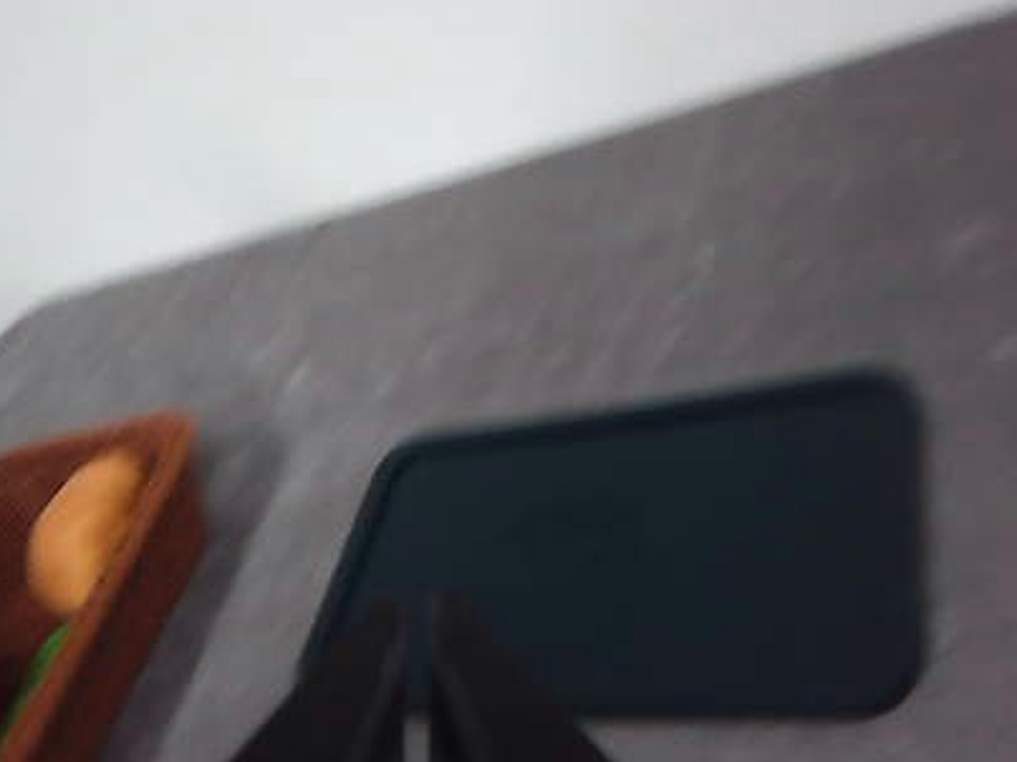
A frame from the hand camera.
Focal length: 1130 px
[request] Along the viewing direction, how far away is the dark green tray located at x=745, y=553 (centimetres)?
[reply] 45
